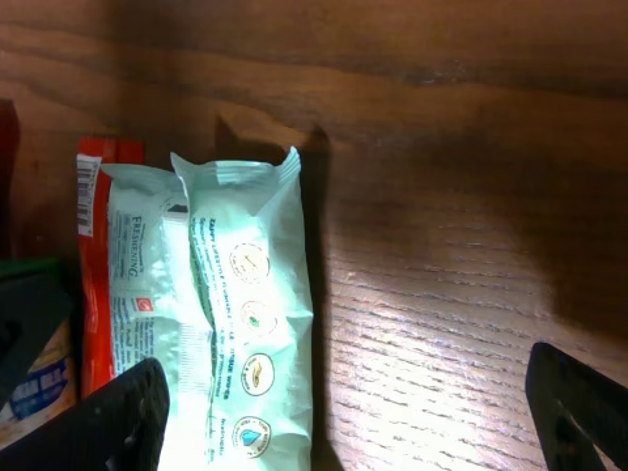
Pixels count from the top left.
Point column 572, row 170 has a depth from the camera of 102 millimetres.
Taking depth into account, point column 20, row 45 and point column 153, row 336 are 157 millimetres apart.
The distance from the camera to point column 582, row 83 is 99 millimetres.
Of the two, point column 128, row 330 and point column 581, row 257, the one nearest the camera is point column 581, row 257.
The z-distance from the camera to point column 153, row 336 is 143 millimetres.
